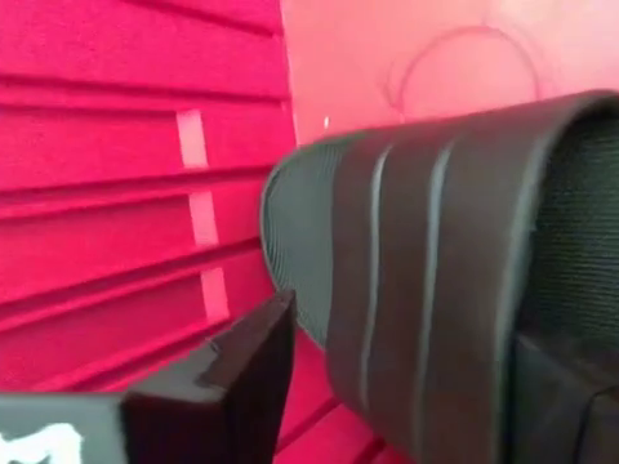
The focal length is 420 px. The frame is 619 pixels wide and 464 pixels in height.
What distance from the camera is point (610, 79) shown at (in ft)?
0.407

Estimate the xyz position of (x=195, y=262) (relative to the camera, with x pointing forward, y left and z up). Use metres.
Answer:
(0.148, 0.039, -0.011)

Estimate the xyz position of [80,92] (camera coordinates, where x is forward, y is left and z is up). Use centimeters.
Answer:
(12.6, 6.7, 4.1)

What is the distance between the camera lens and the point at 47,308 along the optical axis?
0.379ft

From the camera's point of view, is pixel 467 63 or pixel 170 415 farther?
pixel 467 63

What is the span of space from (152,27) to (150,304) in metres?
0.091

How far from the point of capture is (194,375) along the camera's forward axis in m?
0.063

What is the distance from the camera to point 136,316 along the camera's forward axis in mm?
132

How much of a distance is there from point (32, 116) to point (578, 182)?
0.463 feet

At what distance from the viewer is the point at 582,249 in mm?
99

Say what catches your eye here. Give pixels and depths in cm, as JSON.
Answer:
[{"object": "black slide", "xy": [439, 258], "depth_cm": 9.5}]

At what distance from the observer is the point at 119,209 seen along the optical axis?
13.2 centimetres

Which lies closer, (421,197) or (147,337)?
(421,197)

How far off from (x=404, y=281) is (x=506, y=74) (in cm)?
9.0

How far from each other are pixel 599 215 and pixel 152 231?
0.418ft

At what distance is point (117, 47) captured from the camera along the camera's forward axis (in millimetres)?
133

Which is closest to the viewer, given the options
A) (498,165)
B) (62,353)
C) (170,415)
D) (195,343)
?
(170,415)

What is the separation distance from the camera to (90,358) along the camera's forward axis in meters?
0.122
